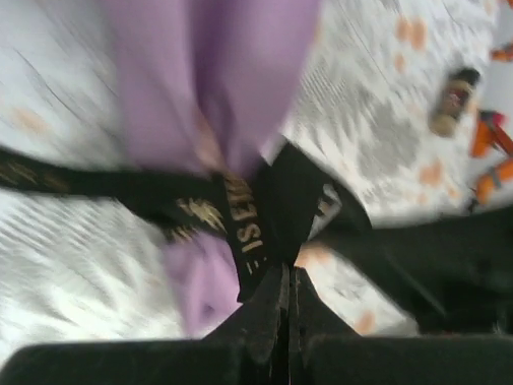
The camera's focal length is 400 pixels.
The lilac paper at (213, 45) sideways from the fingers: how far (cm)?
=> 5.0 cm left.
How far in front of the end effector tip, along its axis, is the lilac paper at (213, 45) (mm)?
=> 172 mm.
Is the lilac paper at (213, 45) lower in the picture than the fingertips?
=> No.
